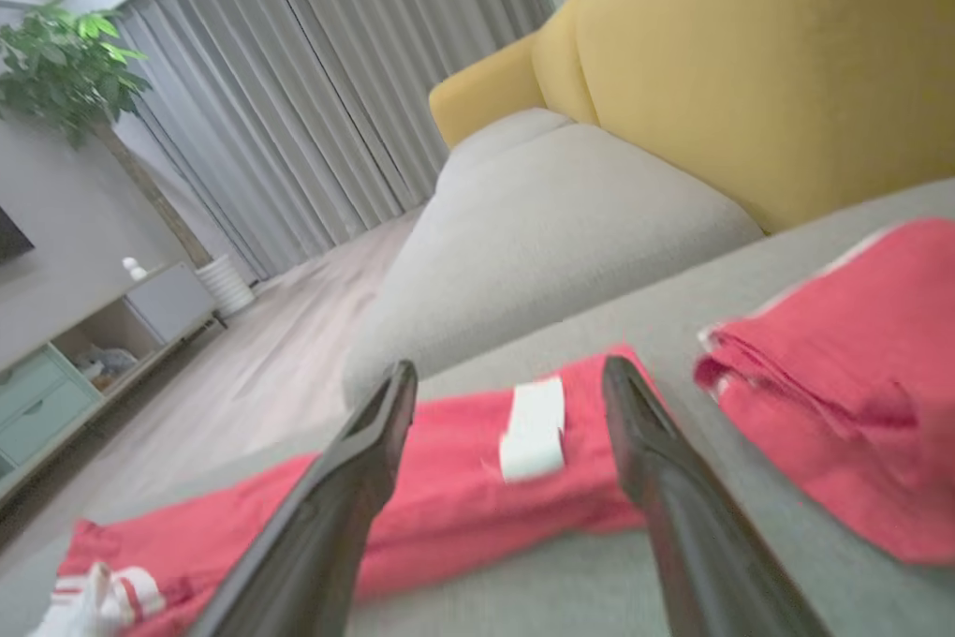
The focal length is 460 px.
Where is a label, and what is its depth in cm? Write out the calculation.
Position in the image: (530, 422)
Edges: (507, 429), (563, 429)
Apparent size = 563 - 507 = 56 px
Actual size ≈ 2.6 cm
Distance from the camera = focal length · actual size / apparent size = 460 · 2.6 / 56 = 21.4 cm
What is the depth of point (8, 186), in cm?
223.1
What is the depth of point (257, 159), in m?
3.408
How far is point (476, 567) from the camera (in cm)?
20.2
